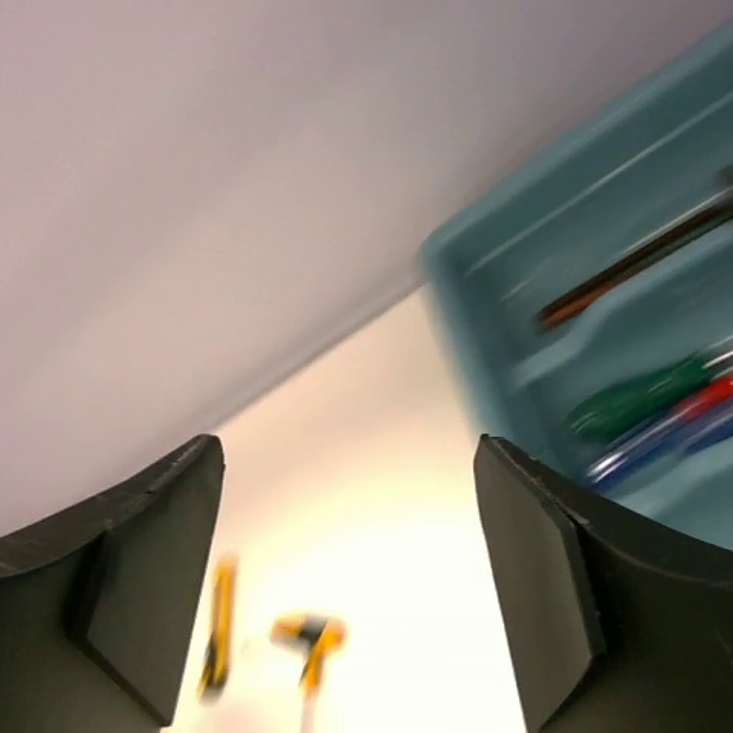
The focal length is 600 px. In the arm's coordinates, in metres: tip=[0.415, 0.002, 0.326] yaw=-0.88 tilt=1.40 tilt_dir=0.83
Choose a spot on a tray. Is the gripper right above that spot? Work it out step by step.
Tray: at (461, 275)
Going straight down, the gripper lands at: (677, 595)
Error right in the image ≈ -0.089 m
Error up in the image ≈ 0.247 m
Image right, in the arm's axes = (cos(yaw), sin(yaw)) = (cos(-0.88), sin(-0.88)) = (0.637, -0.771)
Image up, in the arm's axes = (-sin(yaw), cos(yaw)) = (0.771, 0.637)
Move = error right × image right + error up × image up = -0.089 × (0.637, -0.771) + 0.247 × (0.771, 0.637) = (0.134, 0.226) m
Target = tip + move = (0.415, 0.002) + (0.134, 0.226) = (0.549, 0.228) m
Length of the move = √(0.134² + 0.226²) = 0.263 m
Lined up (within 0.02 m)? 0.263 ≥ 0.02, so no
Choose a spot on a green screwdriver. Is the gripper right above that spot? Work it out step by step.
Green screwdriver: at (634, 402)
Going straight down, the gripper lands at: (677, 595)
Error right in the image ≈ 0.008 m (as if seen from straight overhead; perspective puts the point's pixel left of the landing spot)
Error up in the image ≈ 0.118 m
Image right, in the arm's axes = (cos(yaw), sin(yaw)) = (cos(-0.88), sin(-0.88)) = (0.637, -0.771)
Image up, in the arm's axes = (-sin(yaw), cos(yaw)) = (0.771, 0.637)
Move = error right × image right + error up × image up = 0.008 × (0.637, -0.771) + 0.118 × (0.771, 0.637) = (0.096, 0.069) m
Target = tip + move = (0.415, 0.002) + (0.096, 0.069) = (0.511, 0.071) m
Length of the move = √(0.096² + 0.069²) = 0.118 m
Lined up (within 0.02 m)? 0.118 ≥ 0.02, so no
